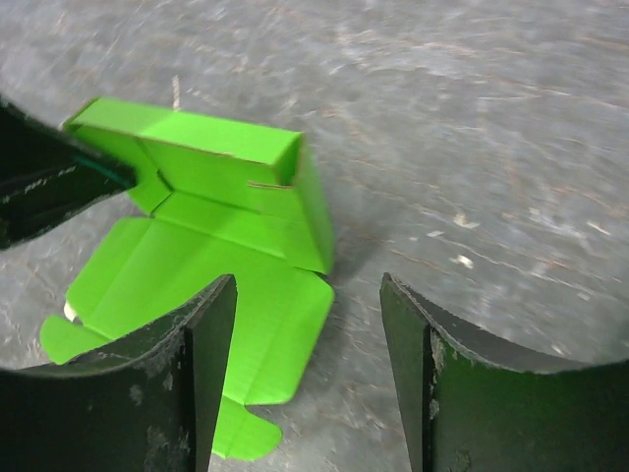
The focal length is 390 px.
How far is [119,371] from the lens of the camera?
6.3 cm

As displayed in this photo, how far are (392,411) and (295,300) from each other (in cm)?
7.8

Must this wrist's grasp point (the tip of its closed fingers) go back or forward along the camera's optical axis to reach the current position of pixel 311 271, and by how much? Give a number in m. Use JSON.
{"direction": "forward", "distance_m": 0.068}

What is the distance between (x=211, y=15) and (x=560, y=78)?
0.270 meters

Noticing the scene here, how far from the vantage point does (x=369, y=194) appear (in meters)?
0.245

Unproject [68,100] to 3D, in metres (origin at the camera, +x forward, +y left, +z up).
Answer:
(0.314, 0.202, 0.112)

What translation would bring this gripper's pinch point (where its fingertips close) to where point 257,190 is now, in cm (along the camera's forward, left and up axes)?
(1.2, 2.1, 3.8)

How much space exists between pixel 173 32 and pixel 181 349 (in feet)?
1.043

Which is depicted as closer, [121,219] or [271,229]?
[271,229]

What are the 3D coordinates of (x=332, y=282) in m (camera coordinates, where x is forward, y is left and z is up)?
(0.230, -0.012, -0.028)

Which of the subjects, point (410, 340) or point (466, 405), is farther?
point (410, 340)

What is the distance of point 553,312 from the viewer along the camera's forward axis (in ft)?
0.676

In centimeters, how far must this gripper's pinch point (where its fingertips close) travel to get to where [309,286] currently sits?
6.5

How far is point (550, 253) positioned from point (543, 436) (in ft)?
0.639

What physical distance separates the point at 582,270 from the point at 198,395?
0.212m

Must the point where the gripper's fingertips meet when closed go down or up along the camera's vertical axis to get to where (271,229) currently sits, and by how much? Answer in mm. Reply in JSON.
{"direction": "up", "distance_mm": 22}

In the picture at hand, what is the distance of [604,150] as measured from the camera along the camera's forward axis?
22.9 centimetres

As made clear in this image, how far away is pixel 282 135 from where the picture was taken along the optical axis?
0.525ft

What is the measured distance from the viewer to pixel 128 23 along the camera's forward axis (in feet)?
1.092

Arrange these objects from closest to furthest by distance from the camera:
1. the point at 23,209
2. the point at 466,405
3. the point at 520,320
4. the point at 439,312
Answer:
the point at 466,405 → the point at 439,312 → the point at 23,209 → the point at 520,320

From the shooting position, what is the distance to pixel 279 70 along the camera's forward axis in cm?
28.9

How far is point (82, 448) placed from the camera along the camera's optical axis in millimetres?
54

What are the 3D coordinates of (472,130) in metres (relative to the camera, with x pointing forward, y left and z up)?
(0.248, -0.103, 0.069)

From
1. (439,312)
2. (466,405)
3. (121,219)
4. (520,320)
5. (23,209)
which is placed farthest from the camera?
(121,219)

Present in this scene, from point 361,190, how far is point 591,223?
133mm

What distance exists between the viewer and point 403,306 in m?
0.112

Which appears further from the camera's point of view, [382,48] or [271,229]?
[382,48]
